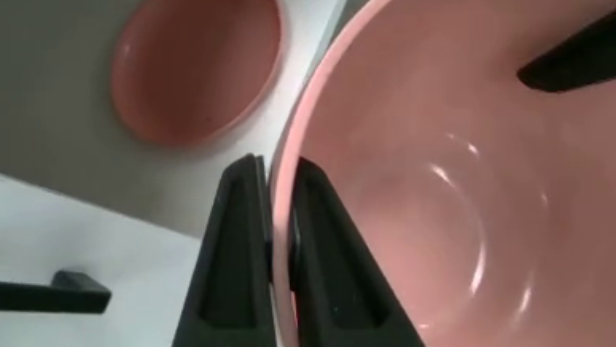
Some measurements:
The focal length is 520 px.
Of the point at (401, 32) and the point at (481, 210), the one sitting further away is the point at (481, 210).
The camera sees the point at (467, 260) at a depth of 19 centimetres.
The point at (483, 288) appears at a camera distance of 19 centimetres.
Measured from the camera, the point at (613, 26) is 14 centimetres away.
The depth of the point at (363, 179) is 17 centimetres.
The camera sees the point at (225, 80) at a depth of 42 centimetres.
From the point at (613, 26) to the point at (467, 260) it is 8 centimetres.
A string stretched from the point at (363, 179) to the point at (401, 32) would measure 5 centimetres.
